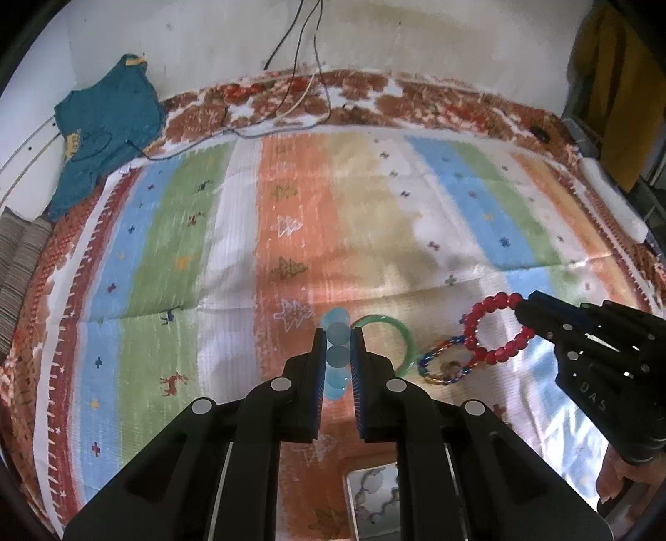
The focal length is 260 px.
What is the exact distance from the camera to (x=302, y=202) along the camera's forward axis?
1.191 ft

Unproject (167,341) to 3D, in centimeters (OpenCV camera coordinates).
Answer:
(-18.9, 7.4, 23.0)

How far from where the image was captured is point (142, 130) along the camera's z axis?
463 mm

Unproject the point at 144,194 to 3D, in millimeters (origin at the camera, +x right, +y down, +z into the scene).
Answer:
(-374, -156, 372)

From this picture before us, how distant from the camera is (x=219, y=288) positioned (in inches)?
10.77

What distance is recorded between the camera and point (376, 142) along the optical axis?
1.583 ft

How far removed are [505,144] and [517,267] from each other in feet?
1.766

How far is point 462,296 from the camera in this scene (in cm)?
28.5

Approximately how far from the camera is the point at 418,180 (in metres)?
0.414

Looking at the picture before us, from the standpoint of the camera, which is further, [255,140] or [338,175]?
[255,140]

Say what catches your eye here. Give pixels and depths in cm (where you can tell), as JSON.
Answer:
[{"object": "jewelry box", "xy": [371, 495]}, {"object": "small multicoloured bead bracelet", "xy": [441, 366]}, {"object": "teal shirt", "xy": [104, 137]}, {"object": "light blue bead bracelet", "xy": [336, 354]}, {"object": "striped cloth", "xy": [291, 217], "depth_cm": 34.6}]

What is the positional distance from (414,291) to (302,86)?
694mm

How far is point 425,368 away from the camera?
242 mm

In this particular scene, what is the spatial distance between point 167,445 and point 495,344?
312mm

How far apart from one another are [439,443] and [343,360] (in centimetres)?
7.4

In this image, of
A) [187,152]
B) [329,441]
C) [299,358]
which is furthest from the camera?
[187,152]

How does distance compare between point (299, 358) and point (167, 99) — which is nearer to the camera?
point (299, 358)

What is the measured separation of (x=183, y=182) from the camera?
388mm
